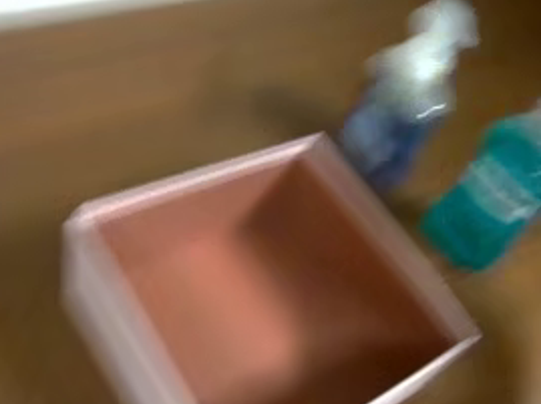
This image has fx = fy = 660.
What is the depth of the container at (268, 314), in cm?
46.1
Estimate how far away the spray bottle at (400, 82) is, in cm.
59.5
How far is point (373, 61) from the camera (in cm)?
73.3
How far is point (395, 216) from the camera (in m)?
0.606
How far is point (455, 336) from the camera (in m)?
0.444
